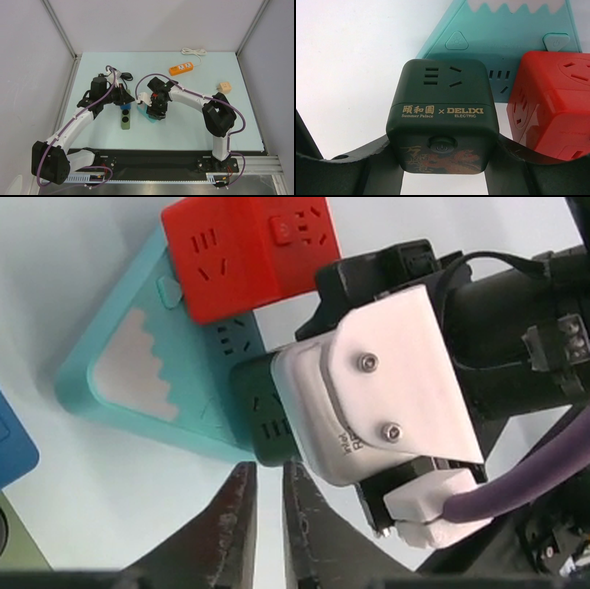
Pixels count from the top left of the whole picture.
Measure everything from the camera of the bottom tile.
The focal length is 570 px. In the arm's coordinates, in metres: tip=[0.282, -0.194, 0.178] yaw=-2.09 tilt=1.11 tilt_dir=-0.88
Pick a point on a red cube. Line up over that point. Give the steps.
Red cube: pixel (247, 244)
Going straight down, the gripper lands at: (74, 475)
Gap right in the image ~ 0.044 m
Gap up in the image ~ 0.100 m
Image right, in the arm's axes = (cos(yaw), sin(yaw)) = (cos(-2.09), sin(-2.09)) = (-0.496, -0.868)
Image up, in the arm's axes = (-sin(yaw), cos(yaw)) = (0.868, -0.496)
Move = gap right * image right + gap up * image up = 0.044 * (-0.496, -0.868) + 0.100 * (0.868, -0.496) = (0.065, -0.088) m
New position = tip + move = (0.282, -0.194) + (0.065, -0.088) = (0.347, -0.282) m
Length of the move = sqrt(0.065**2 + (-0.088)**2) = 0.109 m
Already lined up (within 0.02 m)? 0.109 >= 0.02, so no
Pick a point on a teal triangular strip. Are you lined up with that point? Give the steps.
Teal triangular strip: pixel (146, 382)
Going straight down, the gripper lands at: (74, 475)
Gap right in the image ~ 0.022 m
Gap up in the image ~ 0.045 m
Image right, in the arm's axes = (cos(yaw), sin(yaw)) = (cos(-2.09), sin(-2.09)) = (-0.496, -0.868)
Image up, in the arm's axes = (-sin(yaw), cos(yaw)) = (0.868, -0.496)
Move = gap right * image right + gap up * image up = 0.022 * (-0.496, -0.868) + 0.045 * (0.868, -0.496) = (0.028, -0.041) m
New position = tip + move = (0.282, -0.194) + (0.028, -0.041) = (0.310, -0.235) m
Length of the move = sqrt(0.028**2 + (-0.041)**2) = 0.050 m
Lined up (within 0.02 m)? 0.050 >= 0.02, so no
